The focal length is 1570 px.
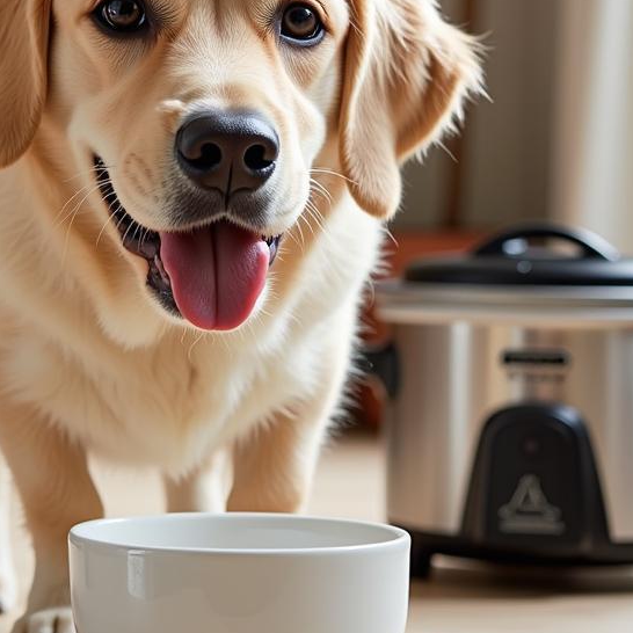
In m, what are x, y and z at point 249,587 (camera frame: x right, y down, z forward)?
(-0.05, 0.19, 1.10)

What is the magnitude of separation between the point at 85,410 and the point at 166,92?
37 cm

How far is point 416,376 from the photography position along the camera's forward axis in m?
2.06

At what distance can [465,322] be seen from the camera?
201 cm

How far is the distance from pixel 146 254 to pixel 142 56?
18 cm

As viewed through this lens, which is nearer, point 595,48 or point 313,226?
point 313,226

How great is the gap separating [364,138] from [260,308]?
22 cm

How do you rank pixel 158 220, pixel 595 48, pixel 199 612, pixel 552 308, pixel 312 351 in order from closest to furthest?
pixel 199 612, pixel 158 220, pixel 312 351, pixel 552 308, pixel 595 48

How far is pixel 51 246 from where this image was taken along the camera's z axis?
1.51 metres

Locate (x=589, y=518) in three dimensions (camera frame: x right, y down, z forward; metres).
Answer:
(0.33, 0.24, 1.94)

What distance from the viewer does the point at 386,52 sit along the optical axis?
161 cm

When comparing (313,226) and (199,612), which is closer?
(199,612)

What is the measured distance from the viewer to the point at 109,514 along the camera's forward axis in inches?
97.5

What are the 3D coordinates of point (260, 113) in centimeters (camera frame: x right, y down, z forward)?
(-5, -17, 128)

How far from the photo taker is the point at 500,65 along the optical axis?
15.1 ft

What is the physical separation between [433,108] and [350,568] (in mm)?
684

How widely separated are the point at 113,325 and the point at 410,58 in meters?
0.43

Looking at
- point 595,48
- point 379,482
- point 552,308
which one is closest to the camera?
point 552,308

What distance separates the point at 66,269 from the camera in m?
1.50

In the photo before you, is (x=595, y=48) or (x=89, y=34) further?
(x=595, y=48)

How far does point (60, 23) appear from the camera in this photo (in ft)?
4.85

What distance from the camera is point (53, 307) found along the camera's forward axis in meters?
1.50

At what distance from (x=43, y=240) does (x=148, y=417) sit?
200mm
